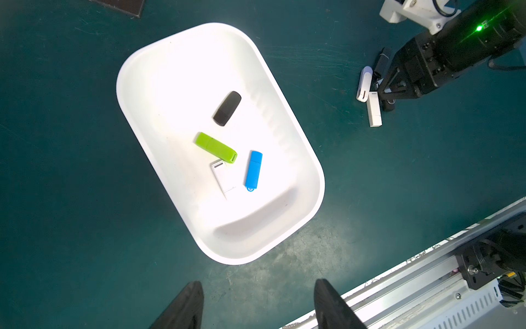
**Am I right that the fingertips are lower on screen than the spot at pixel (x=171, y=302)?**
no

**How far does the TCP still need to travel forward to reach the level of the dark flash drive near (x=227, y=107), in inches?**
8.1 in

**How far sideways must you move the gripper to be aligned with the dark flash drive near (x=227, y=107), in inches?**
left by 1.8 in

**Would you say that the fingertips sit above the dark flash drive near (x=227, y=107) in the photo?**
no

